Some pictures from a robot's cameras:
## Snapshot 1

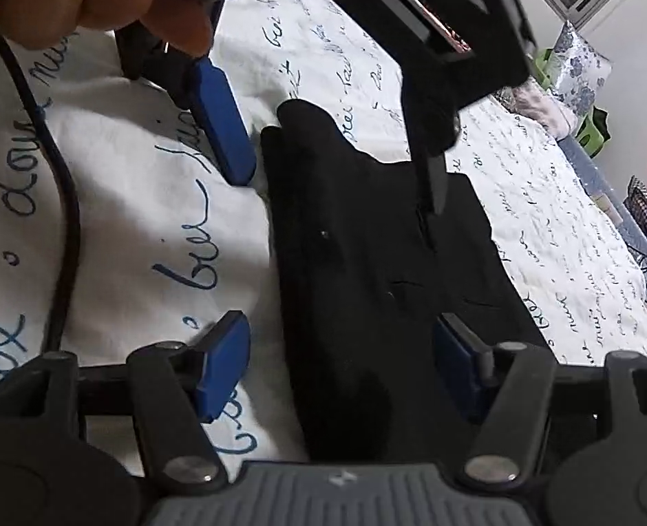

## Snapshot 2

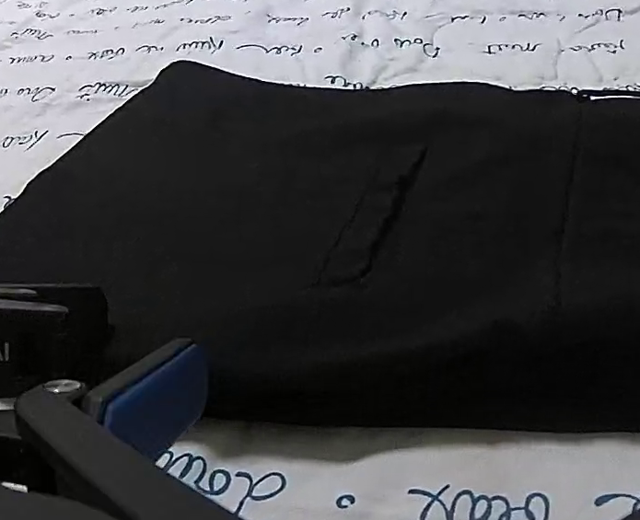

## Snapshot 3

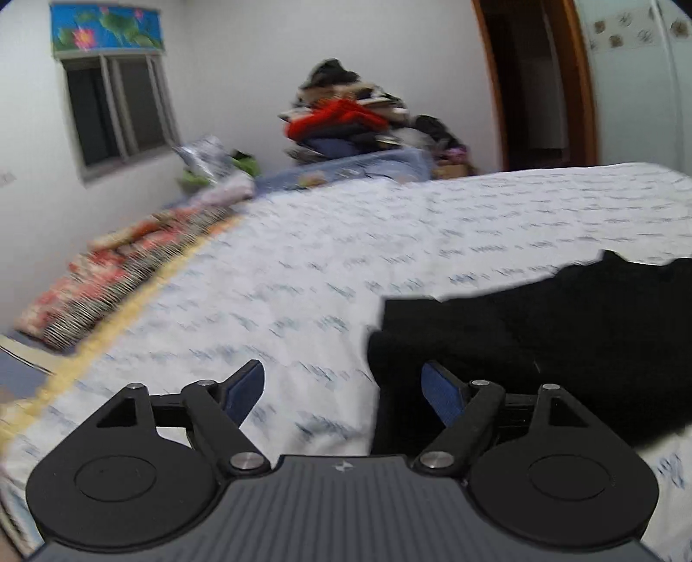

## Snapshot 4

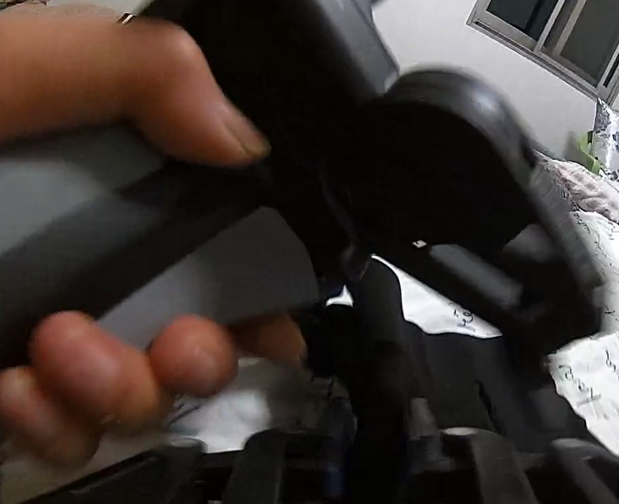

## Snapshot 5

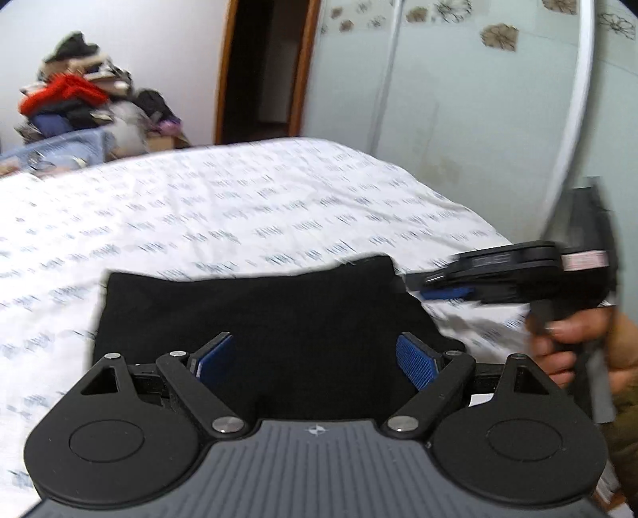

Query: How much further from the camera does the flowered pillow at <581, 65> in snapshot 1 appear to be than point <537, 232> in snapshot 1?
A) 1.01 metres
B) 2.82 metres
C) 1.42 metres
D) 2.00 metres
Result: D
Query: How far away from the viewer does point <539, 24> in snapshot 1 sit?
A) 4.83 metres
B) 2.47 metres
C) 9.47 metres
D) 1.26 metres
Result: B
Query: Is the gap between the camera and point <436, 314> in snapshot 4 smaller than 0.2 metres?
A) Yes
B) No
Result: B
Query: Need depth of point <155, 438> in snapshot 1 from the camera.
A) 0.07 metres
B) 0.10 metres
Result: A
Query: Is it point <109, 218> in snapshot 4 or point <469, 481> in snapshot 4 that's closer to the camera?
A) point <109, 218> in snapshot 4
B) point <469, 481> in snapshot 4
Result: B
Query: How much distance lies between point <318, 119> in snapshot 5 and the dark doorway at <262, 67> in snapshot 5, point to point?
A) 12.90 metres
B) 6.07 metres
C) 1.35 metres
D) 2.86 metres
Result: D
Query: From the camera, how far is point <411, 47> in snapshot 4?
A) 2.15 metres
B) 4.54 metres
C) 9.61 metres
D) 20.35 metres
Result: A
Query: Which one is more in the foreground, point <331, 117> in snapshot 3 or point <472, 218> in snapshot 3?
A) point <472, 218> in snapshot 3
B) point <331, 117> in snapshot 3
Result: A
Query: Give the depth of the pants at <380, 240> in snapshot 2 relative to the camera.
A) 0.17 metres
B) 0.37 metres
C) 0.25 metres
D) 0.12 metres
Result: C
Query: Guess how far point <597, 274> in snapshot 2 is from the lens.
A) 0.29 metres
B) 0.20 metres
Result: B
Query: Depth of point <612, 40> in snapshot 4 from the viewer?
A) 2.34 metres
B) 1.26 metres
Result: A
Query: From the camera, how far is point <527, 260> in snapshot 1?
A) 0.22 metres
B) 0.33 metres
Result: B
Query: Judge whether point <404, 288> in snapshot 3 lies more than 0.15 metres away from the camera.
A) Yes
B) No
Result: A
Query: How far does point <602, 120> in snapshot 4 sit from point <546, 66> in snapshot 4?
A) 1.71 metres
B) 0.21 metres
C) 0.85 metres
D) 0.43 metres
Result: D
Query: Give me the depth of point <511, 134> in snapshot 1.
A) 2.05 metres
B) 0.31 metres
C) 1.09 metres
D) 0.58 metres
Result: D
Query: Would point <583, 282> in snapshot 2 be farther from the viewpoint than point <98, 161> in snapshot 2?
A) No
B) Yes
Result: A
